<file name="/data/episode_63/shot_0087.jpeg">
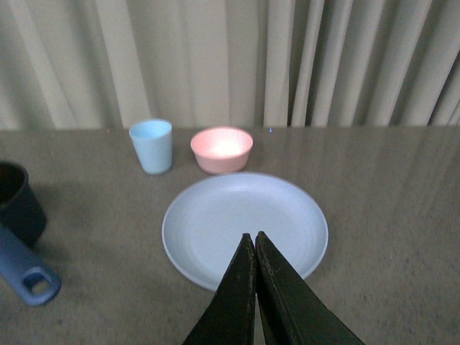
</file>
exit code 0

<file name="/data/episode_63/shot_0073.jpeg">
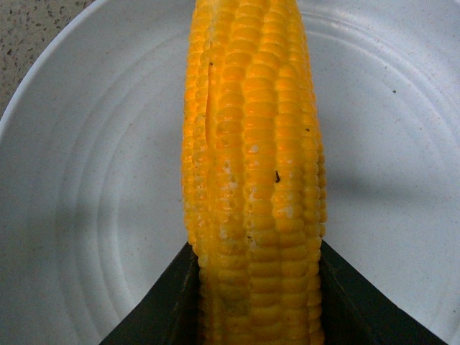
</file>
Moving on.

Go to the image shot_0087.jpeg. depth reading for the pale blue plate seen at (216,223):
17 in
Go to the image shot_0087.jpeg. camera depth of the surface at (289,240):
15 in
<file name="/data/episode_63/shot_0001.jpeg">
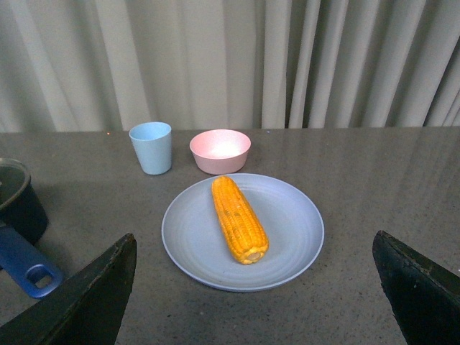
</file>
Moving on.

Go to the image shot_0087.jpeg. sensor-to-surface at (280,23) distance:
22 in
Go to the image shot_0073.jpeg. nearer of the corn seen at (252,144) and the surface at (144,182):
the corn seen at (252,144)
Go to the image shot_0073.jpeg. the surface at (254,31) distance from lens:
3 in
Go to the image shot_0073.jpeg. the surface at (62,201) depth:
4 in
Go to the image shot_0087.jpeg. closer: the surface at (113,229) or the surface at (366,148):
the surface at (113,229)
